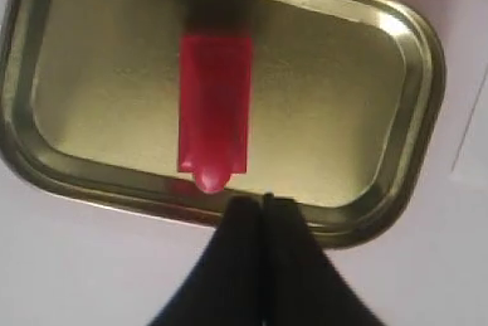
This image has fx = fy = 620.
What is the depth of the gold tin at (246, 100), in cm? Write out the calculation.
Physical size ~ 13.7 cm
Edges: (1, 38), (425, 147)
Size in pixels = sqrt((425 - 1)**2 + (147 - 38)**2) = 438 px
Depth = focal length * physical size / size in pixels = 620 * 13.7 / 438 = 19.4 cm
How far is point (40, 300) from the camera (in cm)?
21.3
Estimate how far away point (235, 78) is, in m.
0.174
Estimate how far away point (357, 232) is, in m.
0.209
